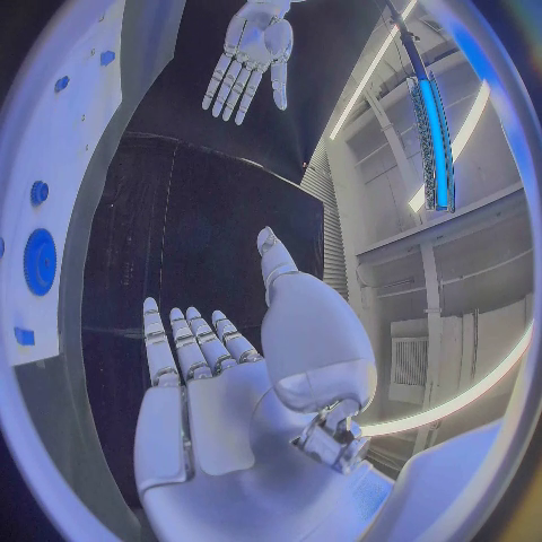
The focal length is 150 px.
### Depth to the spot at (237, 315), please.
Maybe 81.3 centimetres.

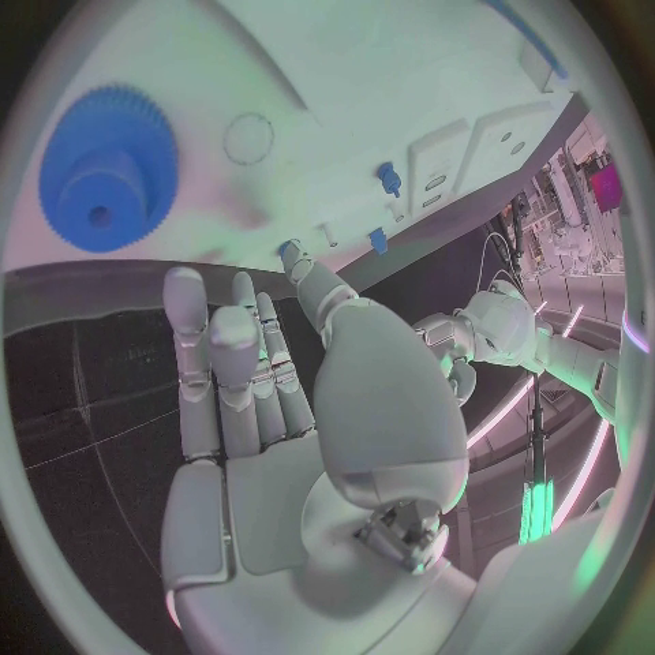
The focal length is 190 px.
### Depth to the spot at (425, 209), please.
Maybe 20.1 centimetres.

